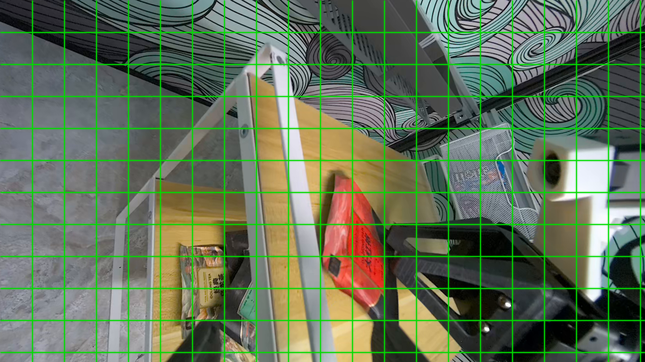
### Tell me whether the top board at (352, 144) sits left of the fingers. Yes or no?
no

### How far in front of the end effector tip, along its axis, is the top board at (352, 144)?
Roughly 6.1 inches.

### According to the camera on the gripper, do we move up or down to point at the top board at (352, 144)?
Up, as the camera sees it.

